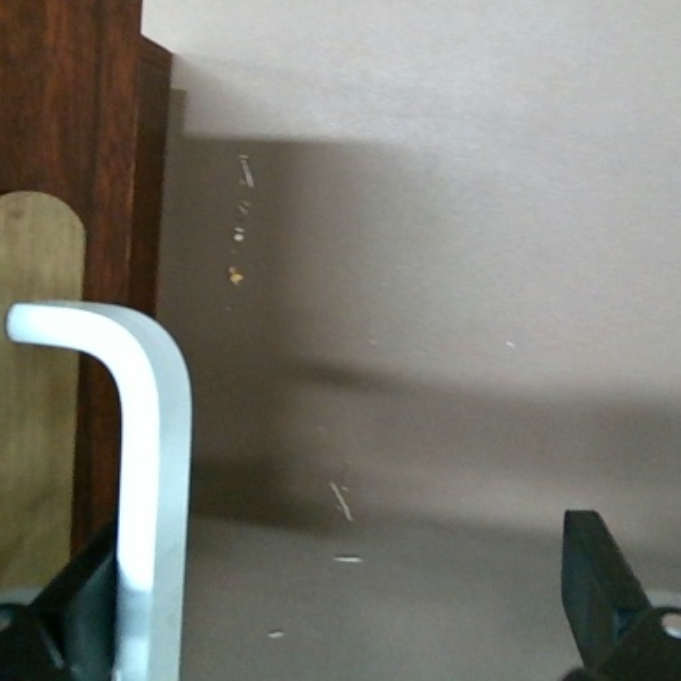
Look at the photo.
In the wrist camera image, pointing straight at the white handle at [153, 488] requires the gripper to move up.
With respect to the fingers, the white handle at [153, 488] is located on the left.
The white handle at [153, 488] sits 0.12 m from the camera.
